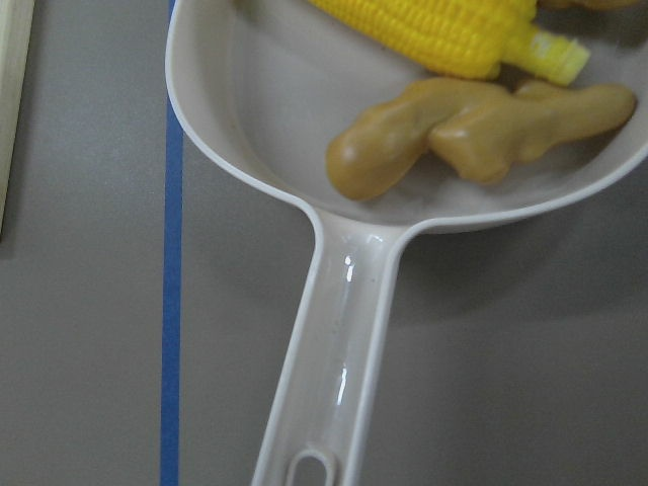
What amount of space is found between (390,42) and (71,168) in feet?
0.630

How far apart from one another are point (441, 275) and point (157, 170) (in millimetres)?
163

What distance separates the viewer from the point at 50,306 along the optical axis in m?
0.260

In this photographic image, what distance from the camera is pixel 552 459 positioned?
20.3cm

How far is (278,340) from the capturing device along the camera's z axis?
0.233 m

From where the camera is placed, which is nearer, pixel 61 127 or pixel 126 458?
pixel 126 458

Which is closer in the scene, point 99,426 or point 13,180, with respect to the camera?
point 99,426

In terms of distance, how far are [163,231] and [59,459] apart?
13.0cm

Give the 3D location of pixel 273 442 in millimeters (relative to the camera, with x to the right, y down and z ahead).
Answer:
(-16, 61, 146)

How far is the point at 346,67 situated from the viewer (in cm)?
24.0

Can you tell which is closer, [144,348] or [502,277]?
[502,277]

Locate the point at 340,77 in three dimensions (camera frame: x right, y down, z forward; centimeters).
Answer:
(0.8, -8.6, 23.9)

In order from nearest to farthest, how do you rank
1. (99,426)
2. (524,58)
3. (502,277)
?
1. (524,58)
2. (502,277)
3. (99,426)

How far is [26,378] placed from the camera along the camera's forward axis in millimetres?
256

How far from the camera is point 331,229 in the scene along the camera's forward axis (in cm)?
16.8

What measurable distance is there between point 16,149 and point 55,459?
17.9 centimetres

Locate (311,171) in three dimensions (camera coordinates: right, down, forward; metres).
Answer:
(-0.006, -0.037, 0.232)

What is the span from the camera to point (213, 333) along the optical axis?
240 millimetres

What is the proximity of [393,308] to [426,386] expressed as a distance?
0.126 ft

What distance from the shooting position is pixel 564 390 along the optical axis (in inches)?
8.13

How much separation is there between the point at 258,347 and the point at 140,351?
0.065 m

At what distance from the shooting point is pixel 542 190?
8.02 inches

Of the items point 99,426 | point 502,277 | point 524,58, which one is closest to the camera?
point 524,58
